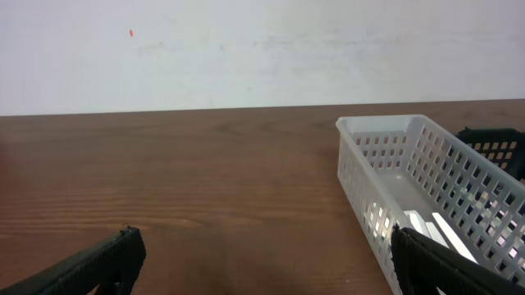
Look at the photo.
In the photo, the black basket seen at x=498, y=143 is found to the right of the gripper.
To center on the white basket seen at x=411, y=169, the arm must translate right.
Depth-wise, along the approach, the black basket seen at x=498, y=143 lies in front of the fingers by two hundred forty-six millimetres.
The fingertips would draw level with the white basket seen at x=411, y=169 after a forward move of two hundred sixty-one millimetres.
